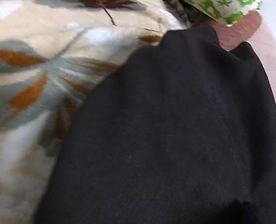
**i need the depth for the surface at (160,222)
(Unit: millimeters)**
It's roughly 87 mm from the lens.

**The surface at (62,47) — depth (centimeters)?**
About 15.3 cm.

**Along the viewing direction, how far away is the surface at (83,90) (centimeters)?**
About 15.5 cm.

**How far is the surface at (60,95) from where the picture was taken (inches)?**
5.4 in or so.

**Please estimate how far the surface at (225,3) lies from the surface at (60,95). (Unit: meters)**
0.296 m

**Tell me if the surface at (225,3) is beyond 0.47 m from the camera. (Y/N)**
N

